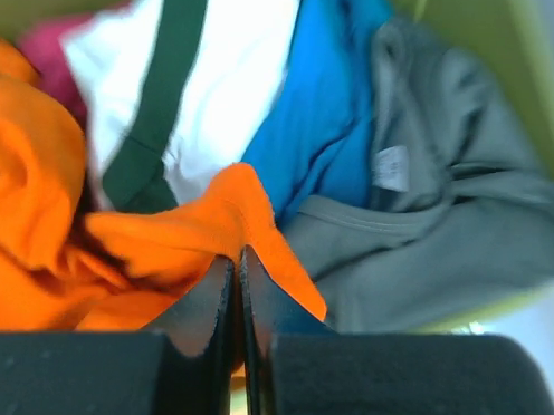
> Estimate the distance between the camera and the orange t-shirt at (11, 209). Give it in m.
0.191
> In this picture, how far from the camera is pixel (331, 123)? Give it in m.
0.271
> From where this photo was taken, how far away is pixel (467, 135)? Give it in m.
0.286
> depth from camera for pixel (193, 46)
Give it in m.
0.232
